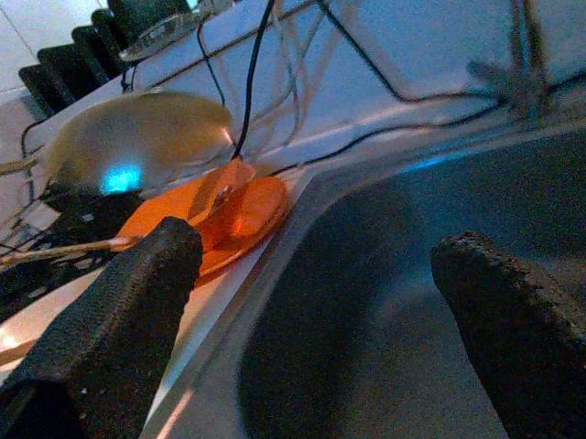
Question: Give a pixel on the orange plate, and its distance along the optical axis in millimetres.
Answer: (211, 214), 364 mm

